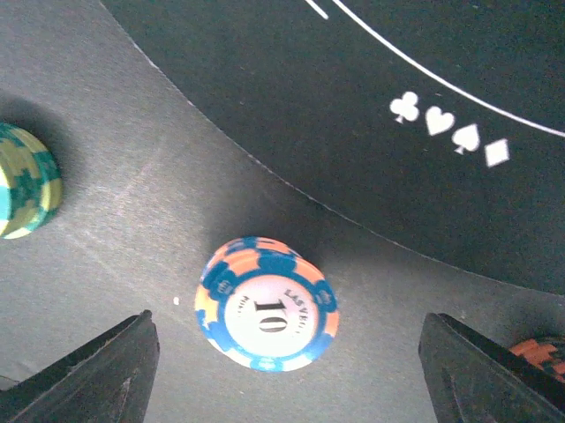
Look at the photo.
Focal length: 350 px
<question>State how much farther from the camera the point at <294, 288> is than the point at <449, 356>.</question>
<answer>0.022 metres</answer>
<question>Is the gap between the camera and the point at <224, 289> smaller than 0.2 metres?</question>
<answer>yes</answer>
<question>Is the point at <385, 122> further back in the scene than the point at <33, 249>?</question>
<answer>no</answer>
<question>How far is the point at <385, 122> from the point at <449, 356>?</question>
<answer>0.068 metres</answer>
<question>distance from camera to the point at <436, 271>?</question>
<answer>0.121 metres</answer>
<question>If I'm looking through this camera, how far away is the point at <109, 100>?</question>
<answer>0.112 metres</answer>
